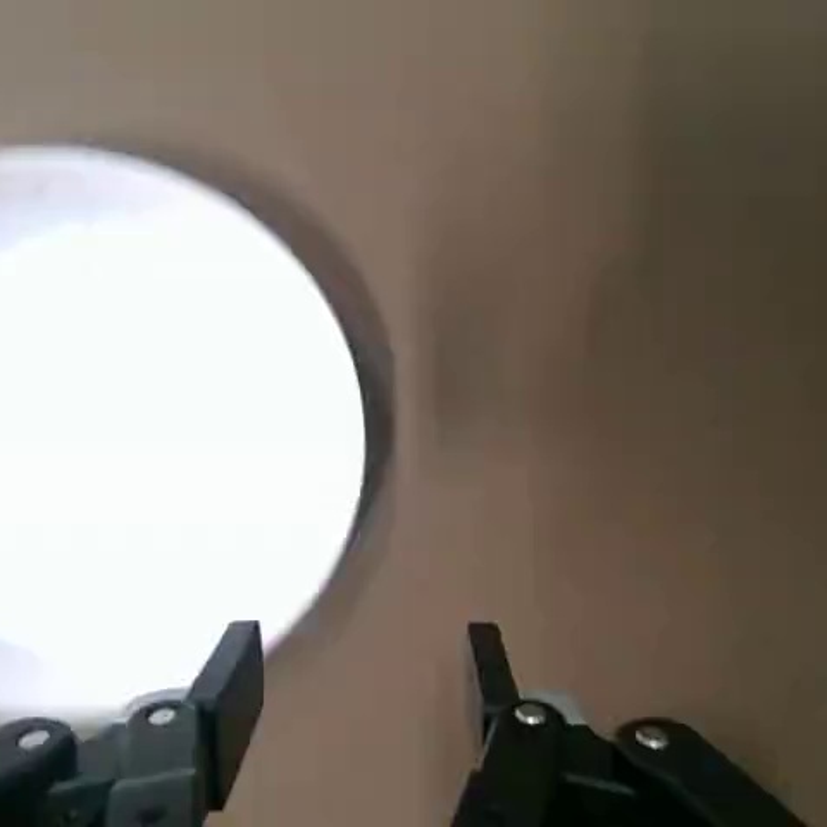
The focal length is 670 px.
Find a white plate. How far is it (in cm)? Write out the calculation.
Pixel: (111, 431)
Endpoints: (107, 154), (107, 717)
Apparent size = 717 - 154 = 563 px
Actual size ≈ 19.7 cm
Distance = focal length · actual size / apparent size = 670 · 19.7 / 563 = 23.4 cm
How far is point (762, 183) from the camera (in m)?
0.287
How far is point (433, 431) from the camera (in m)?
0.264
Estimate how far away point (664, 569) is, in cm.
30.1
